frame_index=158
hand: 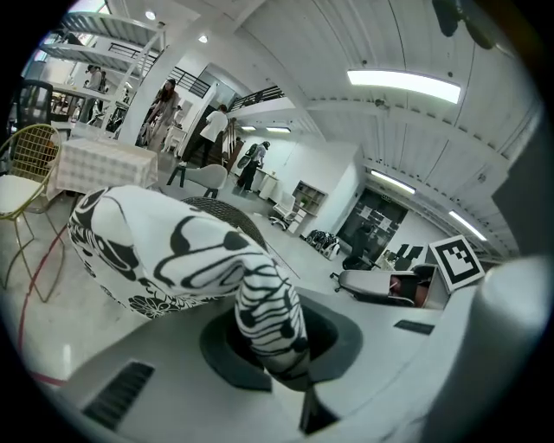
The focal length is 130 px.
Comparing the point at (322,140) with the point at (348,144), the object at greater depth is the point at (322,140).
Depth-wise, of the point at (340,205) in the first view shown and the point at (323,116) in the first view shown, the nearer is the point at (323,116) in the first view shown.
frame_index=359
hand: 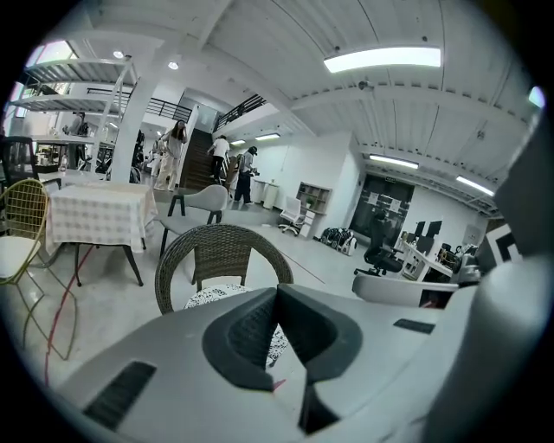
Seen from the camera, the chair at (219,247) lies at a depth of 56 centimeters.
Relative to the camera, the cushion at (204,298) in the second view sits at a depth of 45 centimeters.
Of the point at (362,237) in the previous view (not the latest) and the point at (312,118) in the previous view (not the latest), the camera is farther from the point at (312,118) in the previous view (not the latest).
